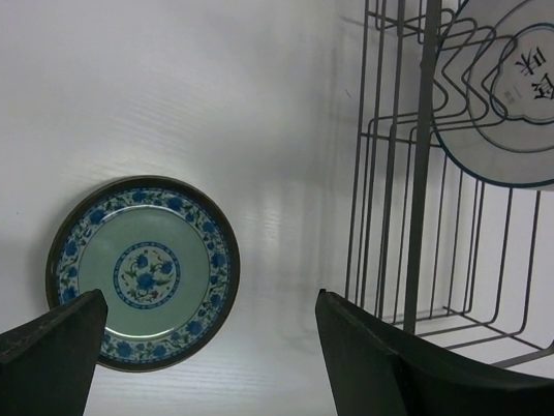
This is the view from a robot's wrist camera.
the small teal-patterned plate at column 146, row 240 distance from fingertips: 6.9 inches
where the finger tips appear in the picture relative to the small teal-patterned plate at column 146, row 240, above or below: below
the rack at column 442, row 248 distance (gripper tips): 16.7 inches
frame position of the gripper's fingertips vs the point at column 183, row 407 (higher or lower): higher
